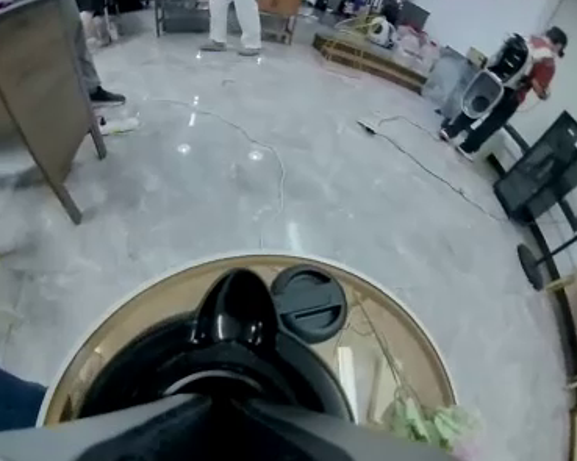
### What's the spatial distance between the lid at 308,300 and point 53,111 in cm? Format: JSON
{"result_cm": 95.4}

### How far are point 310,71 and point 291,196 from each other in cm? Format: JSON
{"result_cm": 188.0}

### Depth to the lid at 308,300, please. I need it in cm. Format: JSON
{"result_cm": 24.4}

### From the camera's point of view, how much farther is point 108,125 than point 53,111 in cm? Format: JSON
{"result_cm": 56.1}

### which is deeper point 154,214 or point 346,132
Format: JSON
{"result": "point 346,132"}

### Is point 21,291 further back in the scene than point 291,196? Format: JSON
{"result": false}

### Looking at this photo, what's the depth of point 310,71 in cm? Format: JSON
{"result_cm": 228.0}

